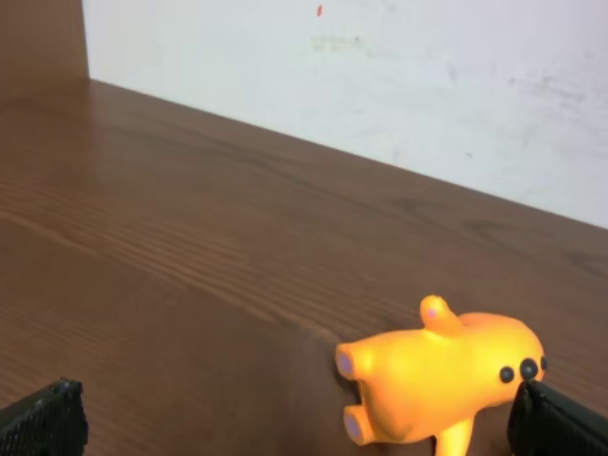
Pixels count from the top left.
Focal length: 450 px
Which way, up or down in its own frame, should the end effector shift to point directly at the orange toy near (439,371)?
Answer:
down
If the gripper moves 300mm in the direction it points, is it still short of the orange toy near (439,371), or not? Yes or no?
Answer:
no
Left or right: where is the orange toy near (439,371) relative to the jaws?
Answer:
right
